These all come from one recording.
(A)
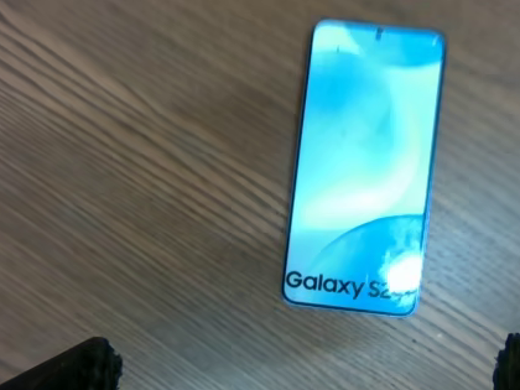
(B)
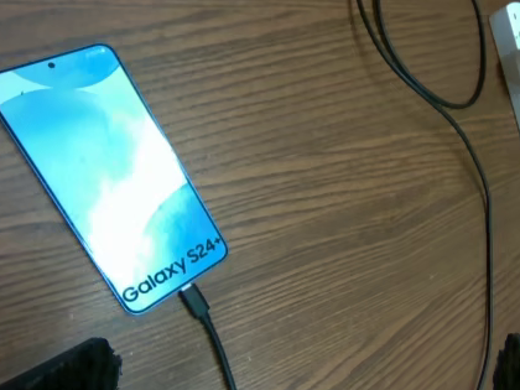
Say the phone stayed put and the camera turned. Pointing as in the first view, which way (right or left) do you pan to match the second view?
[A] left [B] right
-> [B]
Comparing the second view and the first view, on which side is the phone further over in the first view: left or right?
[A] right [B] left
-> [A]
